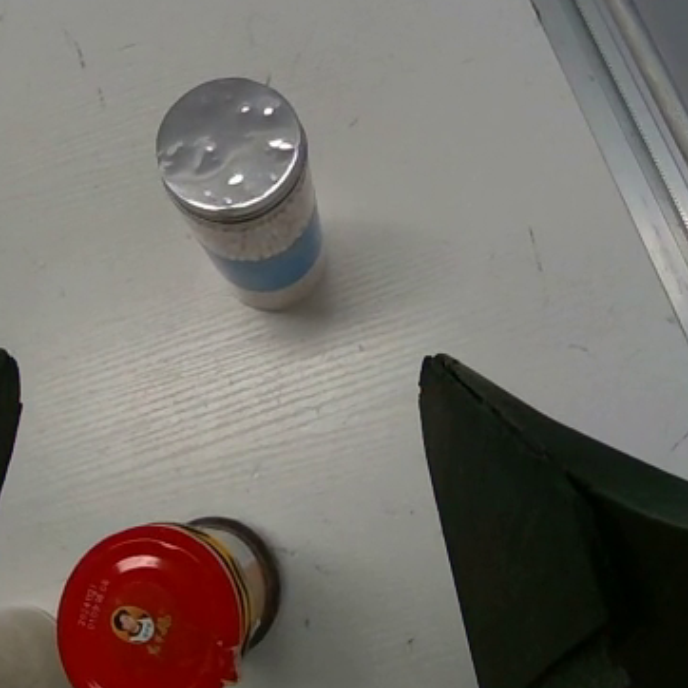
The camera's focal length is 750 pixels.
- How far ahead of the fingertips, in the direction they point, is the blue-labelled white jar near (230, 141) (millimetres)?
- 139 millimetres
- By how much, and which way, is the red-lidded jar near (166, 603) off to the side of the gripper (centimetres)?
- left by 2.2 centimetres
